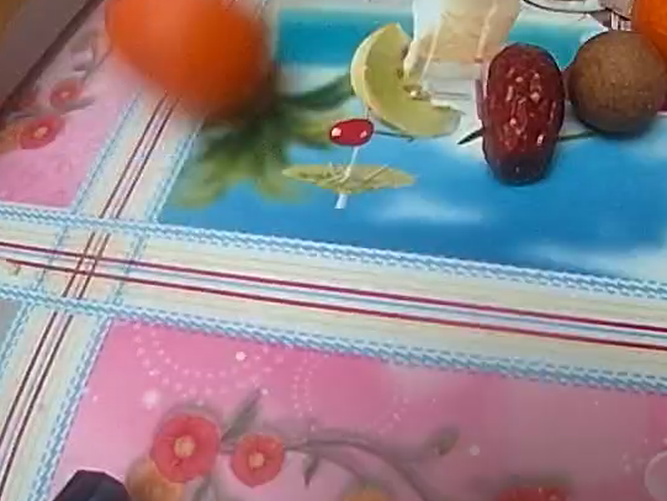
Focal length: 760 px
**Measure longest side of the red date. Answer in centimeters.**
2.8 cm

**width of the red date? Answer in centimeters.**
1.6 cm

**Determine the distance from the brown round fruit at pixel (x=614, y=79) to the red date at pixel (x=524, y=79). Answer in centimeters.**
1.8 cm

